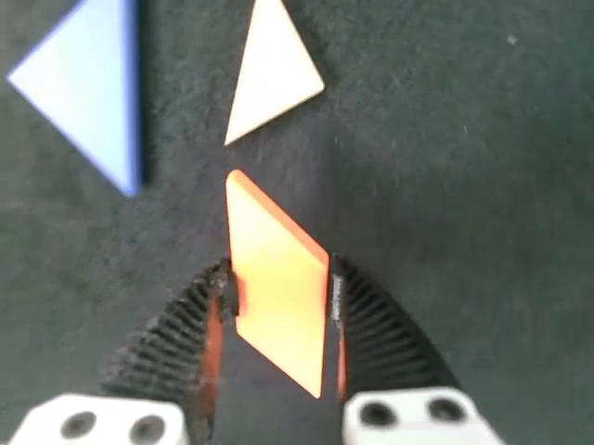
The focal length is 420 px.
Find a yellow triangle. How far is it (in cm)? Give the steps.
Location: (279, 76)
Endpoints: (241, 70), (323, 87)
Apparent span = sqrt((323 - 241)^2 + (87 - 70)^2) = 84 px
Real span: about 2.5 cm
Distance = focal length * real span / apparent span = 420 * 2.5 / 84 = 12.5 cm
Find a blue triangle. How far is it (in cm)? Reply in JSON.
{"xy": [79, 76], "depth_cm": 12.4}
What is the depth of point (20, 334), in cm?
17.3
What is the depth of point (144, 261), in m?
0.160
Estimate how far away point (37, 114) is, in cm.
13.7
